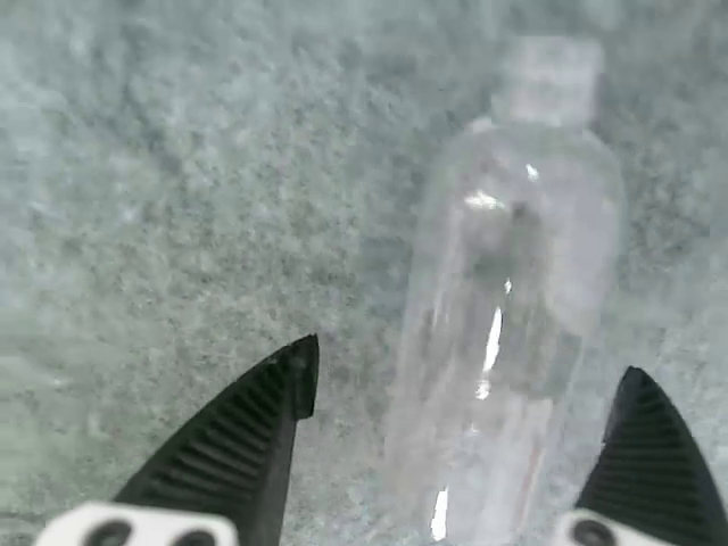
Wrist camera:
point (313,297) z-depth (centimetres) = 14.3
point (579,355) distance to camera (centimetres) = 15.1
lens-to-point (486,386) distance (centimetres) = 14.7
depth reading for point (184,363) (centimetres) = 14.9
